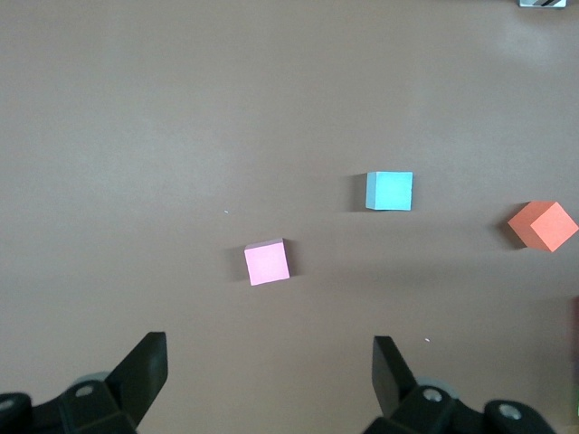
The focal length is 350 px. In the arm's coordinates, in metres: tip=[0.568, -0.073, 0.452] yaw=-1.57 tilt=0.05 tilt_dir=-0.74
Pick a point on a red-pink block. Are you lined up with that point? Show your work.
Red-pink block: pixel (266, 259)
Where the gripper would land: (277, 248)
Offset right in the image ≈ -0.018 m
Offset up in the image ≈ -0.019 m
Image right, in the arm's axes = (cos(yaw), sin(yaw)) = (cos(-1.57), sin(-1.57)) = (0.001, -1.000)
Image up, in the arm's axes = (-sin(yaw), cos(yaw)) = (1.000, 0.001)
Move = offset right · image right + offset up · image up = -0.018 · (0.001, -1.000) + (-0.019) · (1.000, 0.001) = (-0.019, 0.018) m
Goal = tip + move = (0.568, -0.073) + (-0.019, 0.018) = (0.549, -0.055) m
Length of the move = √((-0.019)² + 0.018²) = 0.026 m
Lined up (within 0.02 m)? 0.026 ≥ 0.02, so no
